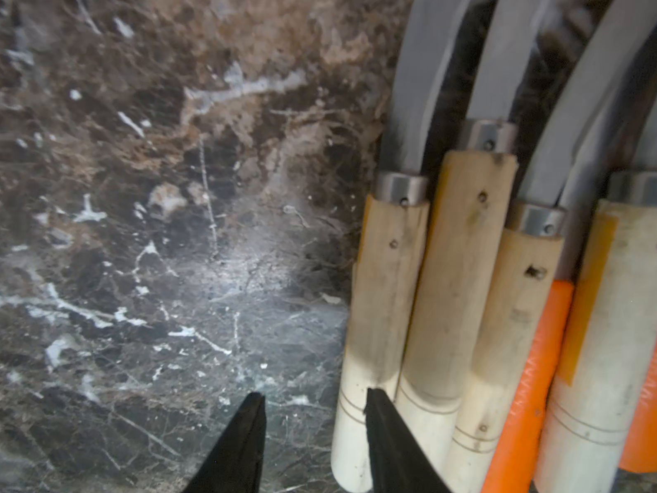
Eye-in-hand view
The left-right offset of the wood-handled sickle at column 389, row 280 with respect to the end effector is 0.023 meters to the right.
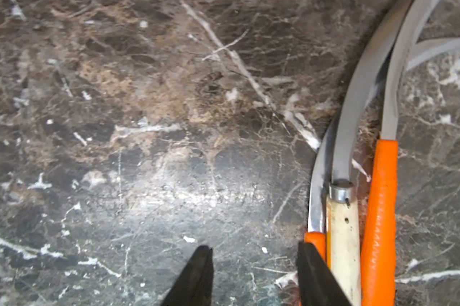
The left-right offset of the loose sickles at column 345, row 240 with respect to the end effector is 0.060 meters to the right.
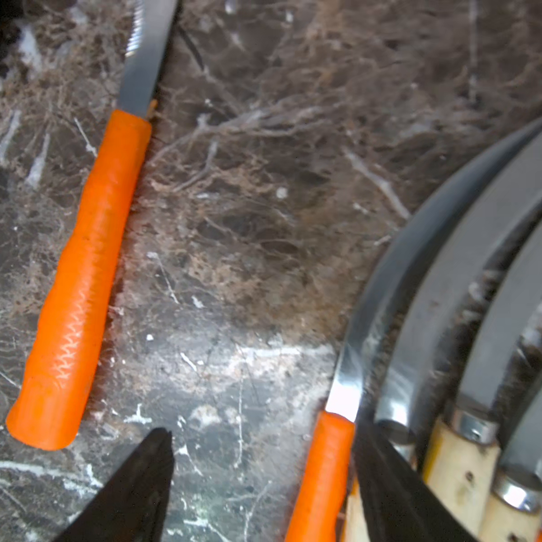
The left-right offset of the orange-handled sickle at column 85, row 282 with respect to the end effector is 0.075 meters to the left.
